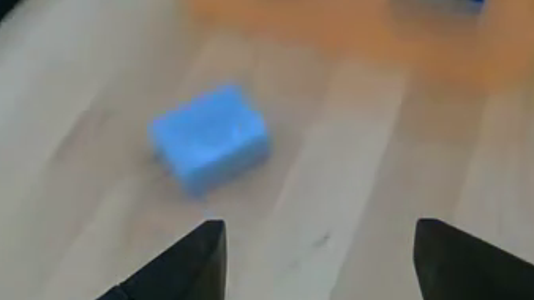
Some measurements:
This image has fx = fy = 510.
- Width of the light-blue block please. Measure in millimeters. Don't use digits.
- sixty-one millimetres
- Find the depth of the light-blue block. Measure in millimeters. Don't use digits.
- two hundred eighty-two millimetres
